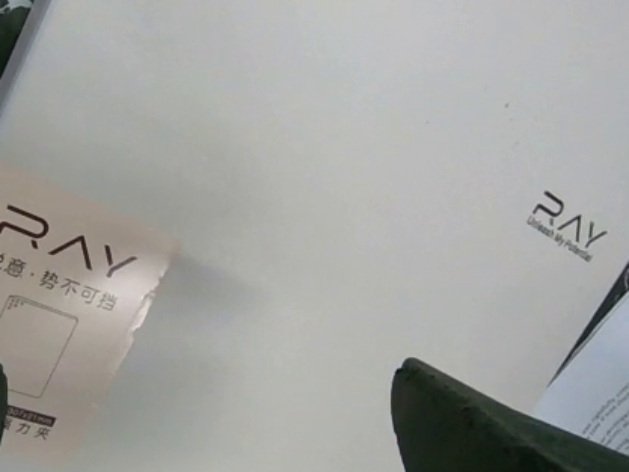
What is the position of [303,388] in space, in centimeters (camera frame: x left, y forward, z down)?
(0.4, 23.4, 5.5)

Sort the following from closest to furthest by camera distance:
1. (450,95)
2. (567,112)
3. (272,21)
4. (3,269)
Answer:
(3,269), (272,21), (450,95), (567,112)

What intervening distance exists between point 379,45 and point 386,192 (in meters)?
0.046

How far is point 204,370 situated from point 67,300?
2.35 inches

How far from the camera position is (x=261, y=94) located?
197mm

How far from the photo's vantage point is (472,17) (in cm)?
21.7

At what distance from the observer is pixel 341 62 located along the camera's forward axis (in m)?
0.204

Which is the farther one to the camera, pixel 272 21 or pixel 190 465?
pixel 190 465

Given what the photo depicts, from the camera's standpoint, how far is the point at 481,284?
249 millimetres

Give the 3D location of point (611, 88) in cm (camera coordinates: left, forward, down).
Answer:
(-10.1, 24.8, -5.0)

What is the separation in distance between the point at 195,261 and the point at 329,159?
53 mm

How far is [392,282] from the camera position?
0.768 ft

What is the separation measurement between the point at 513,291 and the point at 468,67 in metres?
0.086

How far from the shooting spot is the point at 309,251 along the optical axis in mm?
219

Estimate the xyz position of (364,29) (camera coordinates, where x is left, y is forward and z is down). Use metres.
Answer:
(-0.014, 0.204, -0.061)

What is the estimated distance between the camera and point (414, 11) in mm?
209

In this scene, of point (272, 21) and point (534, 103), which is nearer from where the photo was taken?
point (272, 21)

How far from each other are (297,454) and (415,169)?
111 mm

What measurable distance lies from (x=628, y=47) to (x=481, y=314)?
0.103 m

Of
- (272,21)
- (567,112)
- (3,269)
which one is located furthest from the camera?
(567,112)

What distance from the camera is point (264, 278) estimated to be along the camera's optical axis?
0.215m

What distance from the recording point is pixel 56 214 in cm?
16.6

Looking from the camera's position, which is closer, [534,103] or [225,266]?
[225,266]
